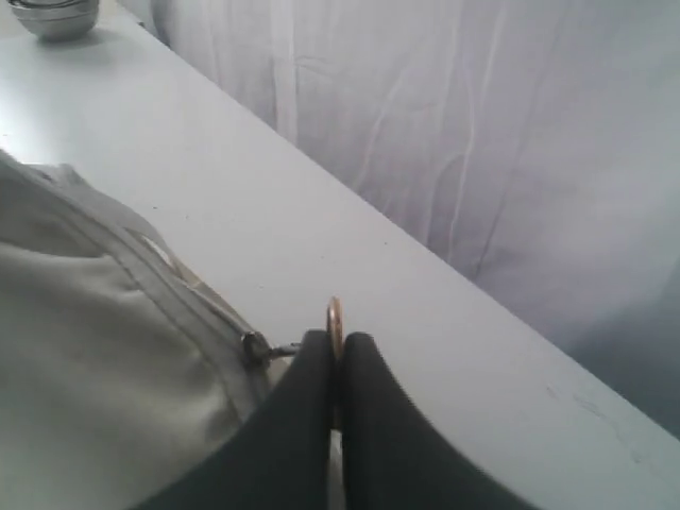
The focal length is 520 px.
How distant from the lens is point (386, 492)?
6.2 centimetres

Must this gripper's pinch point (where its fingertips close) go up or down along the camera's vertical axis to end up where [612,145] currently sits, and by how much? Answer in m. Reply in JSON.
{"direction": "up", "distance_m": 0.106}

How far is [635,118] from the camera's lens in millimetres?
424

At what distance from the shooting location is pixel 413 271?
20.01 inches

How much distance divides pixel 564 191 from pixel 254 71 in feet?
1.866

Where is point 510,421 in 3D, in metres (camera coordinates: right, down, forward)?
(0.131, 0.144, 0.404)

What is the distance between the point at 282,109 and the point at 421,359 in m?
0.536

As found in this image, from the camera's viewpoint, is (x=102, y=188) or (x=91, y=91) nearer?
(x=102, y=188)

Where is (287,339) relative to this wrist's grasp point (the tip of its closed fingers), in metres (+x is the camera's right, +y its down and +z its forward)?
(-0.043, 0.058, 0.319)

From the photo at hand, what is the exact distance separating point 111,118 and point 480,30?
1.654 ft

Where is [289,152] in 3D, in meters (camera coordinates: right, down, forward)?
(-0.064, -0.103, 0.672)

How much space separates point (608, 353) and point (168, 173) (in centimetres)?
51.0

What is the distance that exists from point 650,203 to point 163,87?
674 millimetres

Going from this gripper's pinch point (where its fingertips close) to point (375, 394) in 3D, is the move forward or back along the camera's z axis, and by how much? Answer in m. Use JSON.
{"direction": "back", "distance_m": 0.032}

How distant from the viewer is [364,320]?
1.506 feet

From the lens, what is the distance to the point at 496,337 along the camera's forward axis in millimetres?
454

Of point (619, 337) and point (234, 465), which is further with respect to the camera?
point (619, 337)

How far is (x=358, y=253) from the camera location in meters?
0.525

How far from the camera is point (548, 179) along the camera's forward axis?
0.496 meters

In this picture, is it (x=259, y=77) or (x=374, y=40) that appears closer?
(x=374, y=40)

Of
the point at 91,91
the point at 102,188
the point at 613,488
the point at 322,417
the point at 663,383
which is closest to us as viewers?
the point at 322,417

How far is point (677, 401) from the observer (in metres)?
0.463

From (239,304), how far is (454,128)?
28.8 cm

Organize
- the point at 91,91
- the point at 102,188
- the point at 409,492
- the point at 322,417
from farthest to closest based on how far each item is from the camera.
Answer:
the point at 91,91
the point at 102,188
the point at 322,417
the point at 409,492

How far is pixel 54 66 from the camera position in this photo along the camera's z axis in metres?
0.853

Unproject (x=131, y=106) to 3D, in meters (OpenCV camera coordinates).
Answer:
(-0.299, -0.181, 0.757)

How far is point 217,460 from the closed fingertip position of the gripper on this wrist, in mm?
54
